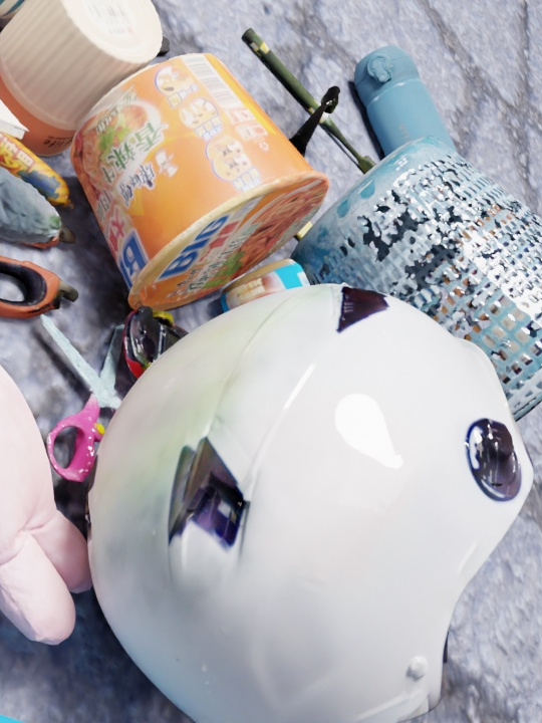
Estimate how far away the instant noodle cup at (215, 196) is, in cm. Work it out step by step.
Edges: (130, 307), (314, 168)
Actual size across the line of sight ~ 15.1 cm
Size in pixels = sqrt((314 - 130)**2 + (307 - 168)**2) = 231 px
Focal length ~ 920 px
Distance = focal length * actual size / size in pixels = 920 * 15.1 / 231 = 60.1 cm
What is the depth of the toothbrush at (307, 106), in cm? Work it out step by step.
Edges: (247, 28), (370, 168)
Actual size across the line of sight ~ 17.4 cm
Size in pixels = sqrt((370 - 247)**2 + (168 - 28)**2) = 186 px
Distance = focal length * actual size / size in pixels = 920 * 17.4 / 186 = 86.1 cm
